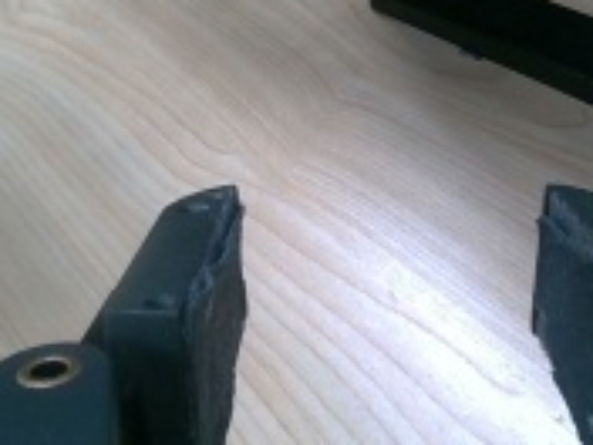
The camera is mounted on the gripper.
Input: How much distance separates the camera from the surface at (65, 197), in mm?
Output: 325 mm
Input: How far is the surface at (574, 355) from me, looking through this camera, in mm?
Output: 93 mm
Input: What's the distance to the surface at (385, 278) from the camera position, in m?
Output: 0.243 m
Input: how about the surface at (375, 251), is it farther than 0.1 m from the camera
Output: yes
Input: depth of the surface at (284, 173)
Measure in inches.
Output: 11.3 in
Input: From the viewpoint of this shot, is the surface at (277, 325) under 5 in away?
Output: no
